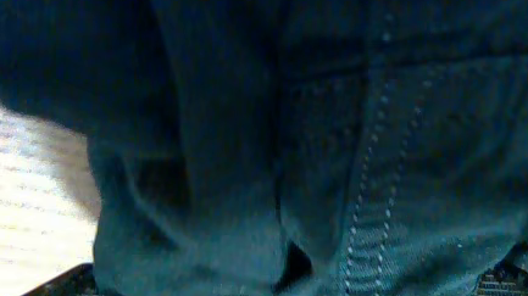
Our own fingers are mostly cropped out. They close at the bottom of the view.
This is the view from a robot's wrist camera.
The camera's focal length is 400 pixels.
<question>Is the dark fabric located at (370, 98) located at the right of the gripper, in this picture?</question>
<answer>Yep.</answer>
